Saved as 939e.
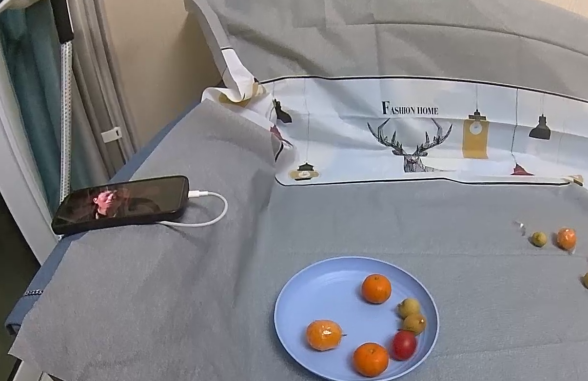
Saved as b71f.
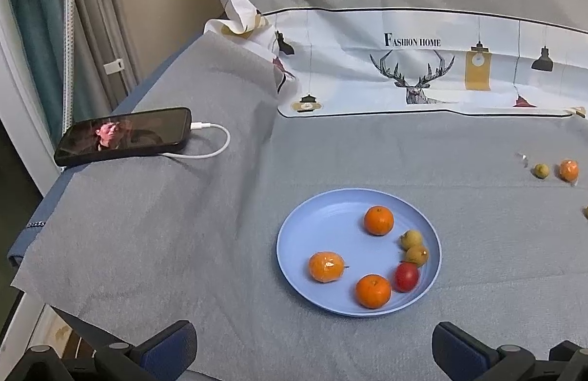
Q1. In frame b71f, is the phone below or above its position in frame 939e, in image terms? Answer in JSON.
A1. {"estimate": "above"}

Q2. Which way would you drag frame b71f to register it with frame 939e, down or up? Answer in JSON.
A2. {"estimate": "down"}

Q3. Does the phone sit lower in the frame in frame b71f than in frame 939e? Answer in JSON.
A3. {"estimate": "no"}

